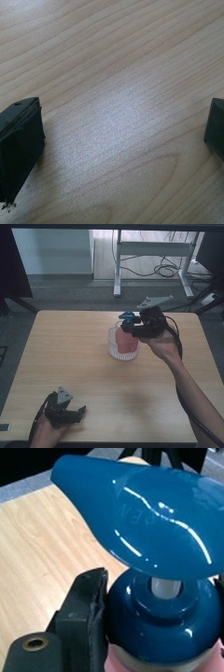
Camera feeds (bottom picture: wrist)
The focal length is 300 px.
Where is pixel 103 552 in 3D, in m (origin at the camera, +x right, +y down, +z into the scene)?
(-0.011, -0.010, 0.448)

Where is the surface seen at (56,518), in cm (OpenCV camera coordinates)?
(-8.8, -6.7, 50.1)

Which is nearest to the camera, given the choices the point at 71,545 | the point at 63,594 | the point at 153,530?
the point at 153,530

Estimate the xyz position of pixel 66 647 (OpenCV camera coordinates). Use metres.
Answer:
(-0.011, 0.021, 0.071)

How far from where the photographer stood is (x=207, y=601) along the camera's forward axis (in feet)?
0.27

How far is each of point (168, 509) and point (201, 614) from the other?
1.41 inches

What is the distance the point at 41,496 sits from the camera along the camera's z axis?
0.54m

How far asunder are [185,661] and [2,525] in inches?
18.27

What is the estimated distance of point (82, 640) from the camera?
0.07 m

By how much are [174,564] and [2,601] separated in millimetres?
375

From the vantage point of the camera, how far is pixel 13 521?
1.638 ft

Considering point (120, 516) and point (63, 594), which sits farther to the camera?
point (63, 594)

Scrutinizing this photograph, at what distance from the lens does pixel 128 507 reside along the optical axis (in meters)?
0.06

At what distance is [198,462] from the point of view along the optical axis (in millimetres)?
1432

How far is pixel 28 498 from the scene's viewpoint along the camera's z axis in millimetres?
538

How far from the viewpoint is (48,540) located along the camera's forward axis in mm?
468

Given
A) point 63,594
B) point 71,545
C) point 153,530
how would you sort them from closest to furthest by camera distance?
point 153,530, point 63,594, point 71,545

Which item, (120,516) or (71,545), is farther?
(71,545)

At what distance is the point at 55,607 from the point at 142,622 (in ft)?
1.05

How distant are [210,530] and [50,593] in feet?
1.19

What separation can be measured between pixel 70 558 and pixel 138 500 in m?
0.39

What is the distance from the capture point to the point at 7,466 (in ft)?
3.92
